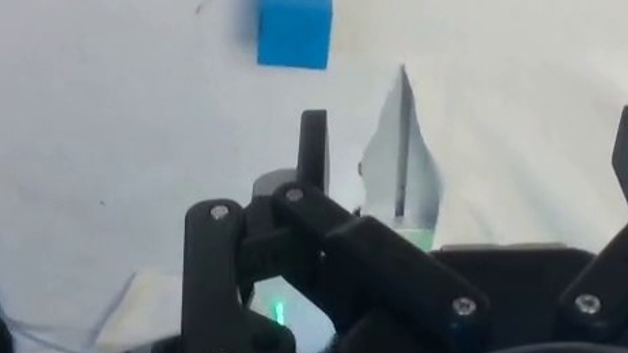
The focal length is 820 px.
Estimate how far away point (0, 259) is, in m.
0.755
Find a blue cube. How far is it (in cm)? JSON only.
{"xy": [294, 31], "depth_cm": 55.3}
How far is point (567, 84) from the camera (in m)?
0.662
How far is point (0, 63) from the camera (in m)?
0.613
